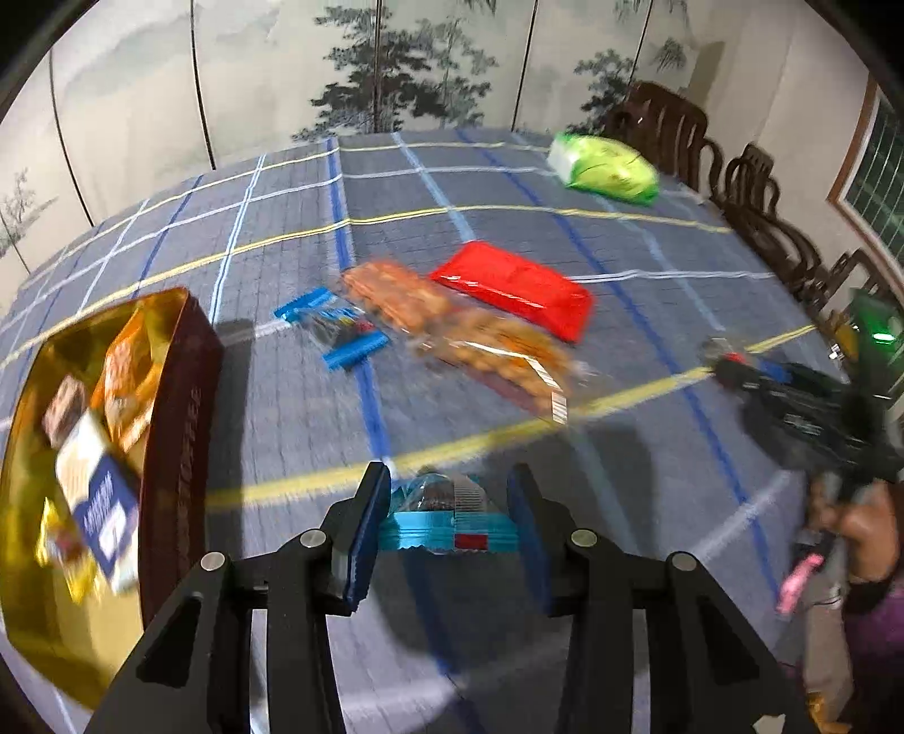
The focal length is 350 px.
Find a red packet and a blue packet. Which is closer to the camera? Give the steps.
Red packet: pixel (507, 281), depth ≈ 22.5 cm
Blue packet: pixel (343, 332), depth ≈ 18.4 cm
Depths: 18.4 < 22.5
Closer to the camera: blue packet
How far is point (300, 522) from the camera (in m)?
0.142
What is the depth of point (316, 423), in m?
0.171
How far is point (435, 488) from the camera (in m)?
0.102
